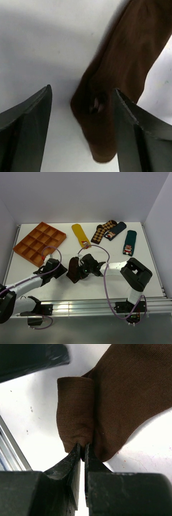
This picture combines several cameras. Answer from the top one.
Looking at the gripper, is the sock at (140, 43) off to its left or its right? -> right
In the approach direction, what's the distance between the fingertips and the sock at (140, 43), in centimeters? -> 7.3 cm
